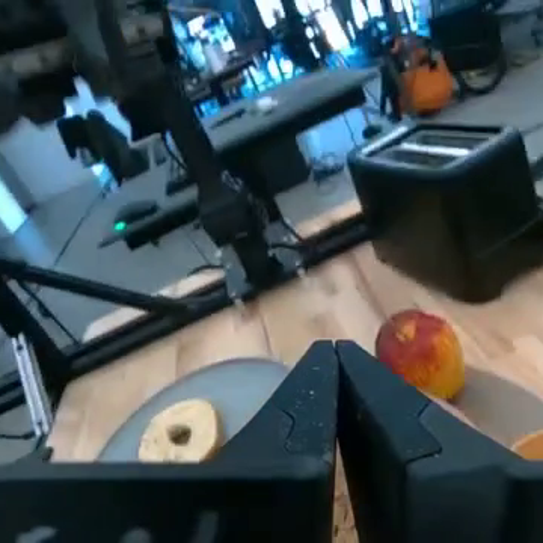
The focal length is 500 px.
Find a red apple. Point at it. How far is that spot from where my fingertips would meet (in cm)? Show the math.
Where the fingertips would meet: at (340, 360), depth ≈ 10.9 cm
Red apple: at (420, 350), depth ≈ 40.7 cm
Forward = object depth - fingertip depth = 40.7 - 10.9 = 29.8 cm
Right of the fingertips ≈ 9.5 cm
Down from the fingertips ≈ 4.3 cm
Straight-line distance = √(forward² + right² + down²) = √(29.8² + 9.5² + 4.3²) = 31.6 cm
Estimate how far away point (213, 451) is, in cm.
49.6
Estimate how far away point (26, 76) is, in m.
0.269
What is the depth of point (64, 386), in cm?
77.1
